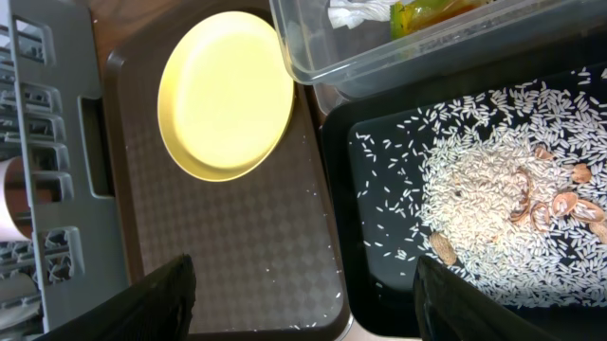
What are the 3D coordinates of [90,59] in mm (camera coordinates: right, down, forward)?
(-319, -167, 463)

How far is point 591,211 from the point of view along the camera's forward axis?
0.212 m

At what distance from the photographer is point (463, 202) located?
245mm

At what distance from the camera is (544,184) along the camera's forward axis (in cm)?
22.3

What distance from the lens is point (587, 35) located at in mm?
212

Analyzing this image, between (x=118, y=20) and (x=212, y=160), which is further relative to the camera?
(x=118, y=20)

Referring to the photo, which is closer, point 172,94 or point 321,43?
point 321,43

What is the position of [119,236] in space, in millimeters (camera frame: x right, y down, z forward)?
(-251, 94, 425)

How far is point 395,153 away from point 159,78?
1.045 ft

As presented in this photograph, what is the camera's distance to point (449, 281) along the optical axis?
77 mm

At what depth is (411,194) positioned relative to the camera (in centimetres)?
26.4

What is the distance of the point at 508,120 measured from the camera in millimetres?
234

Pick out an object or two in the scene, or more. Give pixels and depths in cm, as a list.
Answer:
- brown tray (237, 245): 34.3 cm
- black tray (379, 260): 27.5 cm
- plate (226, 94): 35.2 cm

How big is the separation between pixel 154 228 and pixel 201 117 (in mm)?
161

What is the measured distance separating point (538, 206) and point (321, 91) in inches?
7.90

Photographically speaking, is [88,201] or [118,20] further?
[118,20]

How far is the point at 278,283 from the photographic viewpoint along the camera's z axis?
12.54 inches

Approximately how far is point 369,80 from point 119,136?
368 mm
